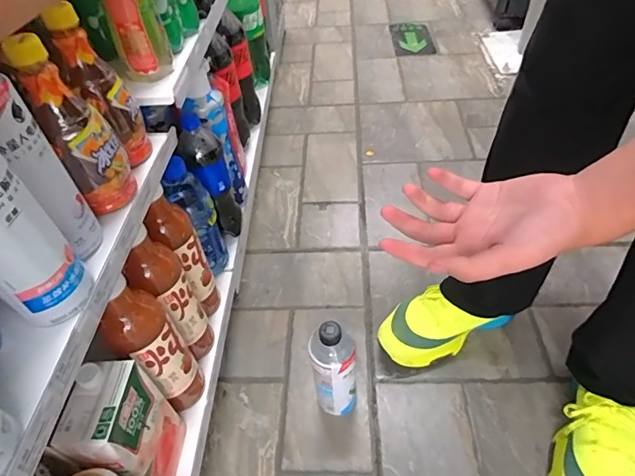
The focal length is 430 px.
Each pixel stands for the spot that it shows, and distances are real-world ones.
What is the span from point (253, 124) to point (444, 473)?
34.49 inches

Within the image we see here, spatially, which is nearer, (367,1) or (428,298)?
(428,298)

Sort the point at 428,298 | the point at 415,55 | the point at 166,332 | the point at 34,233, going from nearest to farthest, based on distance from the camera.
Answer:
the point at 34,233 < the point at 166,332 < the point at 428,298 < the point at 415,55

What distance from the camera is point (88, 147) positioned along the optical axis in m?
0.427

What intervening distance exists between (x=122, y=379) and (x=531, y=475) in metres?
0.584

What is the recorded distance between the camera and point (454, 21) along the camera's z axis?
1.709 meters

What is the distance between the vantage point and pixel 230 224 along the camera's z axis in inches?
33.66

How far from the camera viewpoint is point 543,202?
1.146 ft

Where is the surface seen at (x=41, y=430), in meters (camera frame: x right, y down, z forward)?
(-0.208, 0.145, 0.325)

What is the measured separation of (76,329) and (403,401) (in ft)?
1.725

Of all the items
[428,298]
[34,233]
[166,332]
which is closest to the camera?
[34,233]

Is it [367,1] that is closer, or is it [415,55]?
[415,55]

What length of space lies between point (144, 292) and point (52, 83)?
0.836ft

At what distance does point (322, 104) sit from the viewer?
4.505 ft

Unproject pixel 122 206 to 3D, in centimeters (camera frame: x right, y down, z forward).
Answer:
(-22.0, -3.6, 48.5)

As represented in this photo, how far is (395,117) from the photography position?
1.287 m

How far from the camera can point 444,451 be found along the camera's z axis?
65.2 cm

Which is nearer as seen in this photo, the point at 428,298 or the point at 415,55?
the point at 428,298

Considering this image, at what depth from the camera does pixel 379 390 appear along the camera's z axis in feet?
2.409

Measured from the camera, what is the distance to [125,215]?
0.466m

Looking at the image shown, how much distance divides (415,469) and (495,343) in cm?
27.6

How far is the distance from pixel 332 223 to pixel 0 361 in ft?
2.411

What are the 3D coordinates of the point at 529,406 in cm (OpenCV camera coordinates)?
(34.4, 27.3, 69.8)
